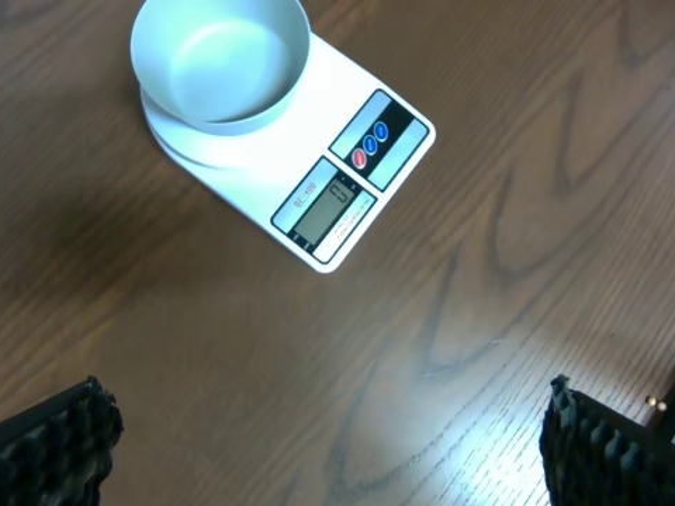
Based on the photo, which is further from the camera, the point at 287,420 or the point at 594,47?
the point at 594,47

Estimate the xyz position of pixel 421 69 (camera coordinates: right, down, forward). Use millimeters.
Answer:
(73, -161, 399)

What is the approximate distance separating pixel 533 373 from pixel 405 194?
0.174 meters

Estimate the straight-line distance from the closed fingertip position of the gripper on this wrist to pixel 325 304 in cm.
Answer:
26.5

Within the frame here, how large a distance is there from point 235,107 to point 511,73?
243 mm

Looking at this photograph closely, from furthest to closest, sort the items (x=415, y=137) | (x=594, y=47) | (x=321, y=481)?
(x=594, y=47), (x=415, y=137), (x=321, y=481)

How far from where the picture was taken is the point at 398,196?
1.239ft

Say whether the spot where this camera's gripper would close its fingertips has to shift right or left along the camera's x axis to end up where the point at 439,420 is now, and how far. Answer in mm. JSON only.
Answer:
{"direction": "right", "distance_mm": 79}

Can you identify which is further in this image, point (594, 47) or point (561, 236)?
point (594, 47)

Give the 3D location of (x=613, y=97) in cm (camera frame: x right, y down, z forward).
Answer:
(24.5, -13.8, 40.3)

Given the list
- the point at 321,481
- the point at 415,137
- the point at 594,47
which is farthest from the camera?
the point at 594,47

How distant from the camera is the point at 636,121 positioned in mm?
400

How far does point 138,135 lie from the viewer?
1.240 feet

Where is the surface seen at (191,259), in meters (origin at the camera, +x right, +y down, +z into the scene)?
(-0.116, 0.005, 0.362)

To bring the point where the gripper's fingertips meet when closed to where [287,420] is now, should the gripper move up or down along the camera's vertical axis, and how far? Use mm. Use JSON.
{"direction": "down", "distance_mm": 93}

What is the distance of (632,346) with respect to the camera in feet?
1.198

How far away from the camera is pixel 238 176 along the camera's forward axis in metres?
0.351

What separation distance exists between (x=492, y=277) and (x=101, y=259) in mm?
312

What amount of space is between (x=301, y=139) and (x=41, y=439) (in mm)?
308

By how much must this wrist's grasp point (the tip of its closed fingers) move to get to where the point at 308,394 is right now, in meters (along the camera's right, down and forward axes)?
(-0.020, 0.074, 0.252)

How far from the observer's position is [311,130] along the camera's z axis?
0.359 metres

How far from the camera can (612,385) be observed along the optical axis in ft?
1.178

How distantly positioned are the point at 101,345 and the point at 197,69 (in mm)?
222

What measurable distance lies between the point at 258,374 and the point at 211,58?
9.55 inches

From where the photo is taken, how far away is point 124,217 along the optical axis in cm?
36.5

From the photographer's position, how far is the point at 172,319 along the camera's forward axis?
35.3 centimetres

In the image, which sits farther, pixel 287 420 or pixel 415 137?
pixel 415 137
